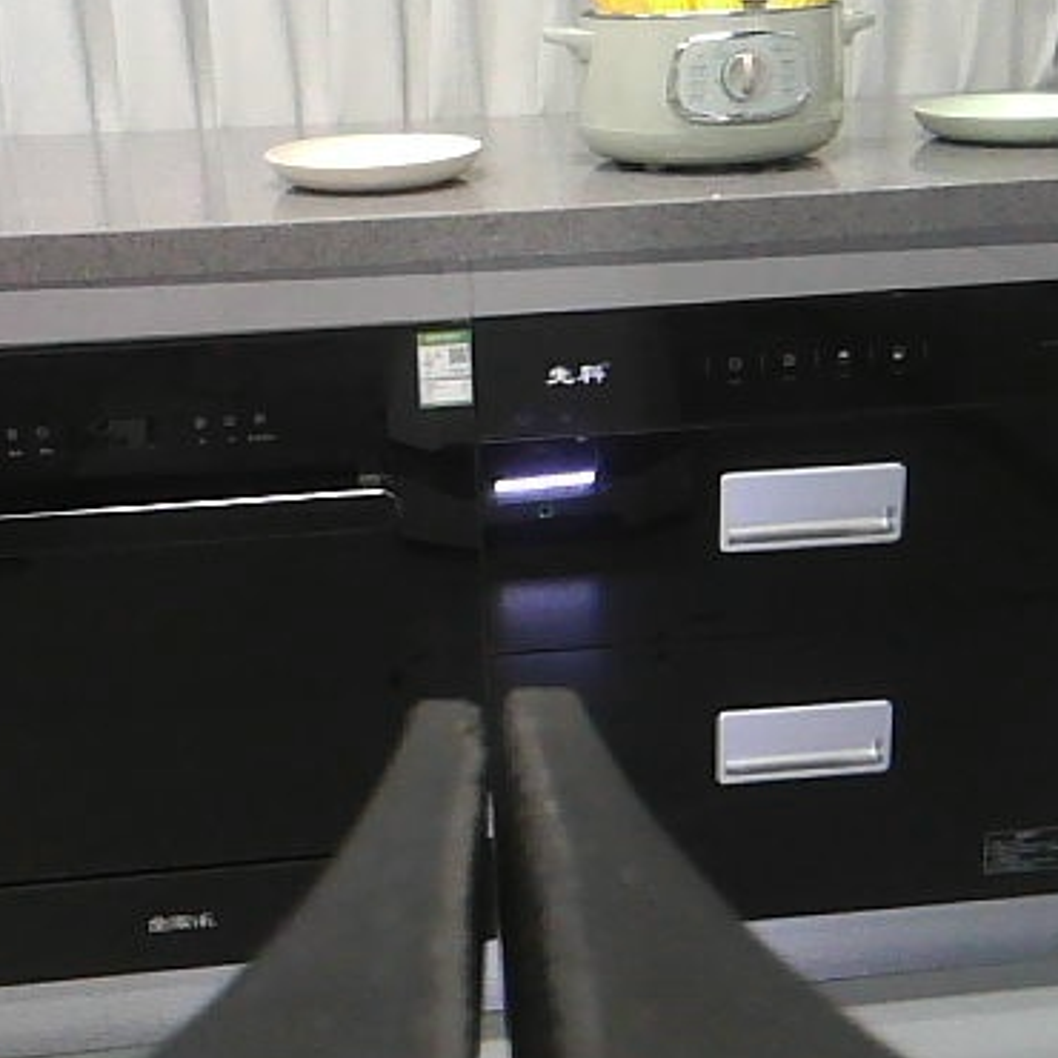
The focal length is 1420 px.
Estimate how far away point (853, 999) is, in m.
1.44
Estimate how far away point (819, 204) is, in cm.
114.4
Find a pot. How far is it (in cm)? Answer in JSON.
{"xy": [733, 87], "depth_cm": 119.1}
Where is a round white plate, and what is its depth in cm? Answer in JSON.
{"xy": [307, 167], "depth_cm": 120.5}
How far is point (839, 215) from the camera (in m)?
1.15
